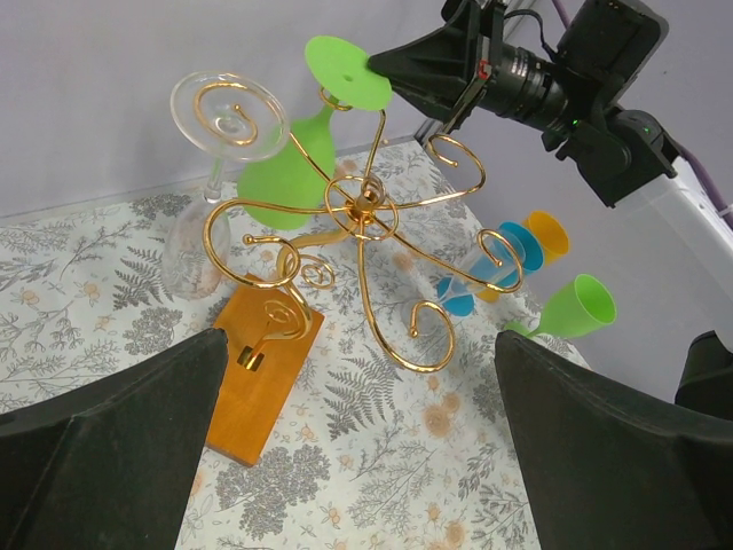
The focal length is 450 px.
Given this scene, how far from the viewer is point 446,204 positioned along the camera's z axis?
892mm

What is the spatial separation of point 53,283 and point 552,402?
56.0cm

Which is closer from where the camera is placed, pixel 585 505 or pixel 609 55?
pixel 585 505

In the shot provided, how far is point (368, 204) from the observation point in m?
0.303

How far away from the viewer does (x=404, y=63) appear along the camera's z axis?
36.6 cm

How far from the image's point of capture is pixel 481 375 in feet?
2.327

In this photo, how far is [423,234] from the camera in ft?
2.681

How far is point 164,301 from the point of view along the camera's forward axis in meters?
0.543

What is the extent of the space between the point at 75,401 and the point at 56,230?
0.549 m

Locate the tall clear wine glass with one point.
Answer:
(227, 114)

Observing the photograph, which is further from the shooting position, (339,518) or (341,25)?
(341,25)

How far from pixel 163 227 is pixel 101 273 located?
0.331 feet

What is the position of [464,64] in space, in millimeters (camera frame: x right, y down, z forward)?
(78, -178, 365)

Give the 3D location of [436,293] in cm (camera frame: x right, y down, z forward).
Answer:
(11.4, 2.2, 75.7)

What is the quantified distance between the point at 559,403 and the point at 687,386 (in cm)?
41.5

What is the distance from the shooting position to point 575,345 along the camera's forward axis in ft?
2.915

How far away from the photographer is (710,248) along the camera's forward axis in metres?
0.371

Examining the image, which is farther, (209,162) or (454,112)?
(209,162)
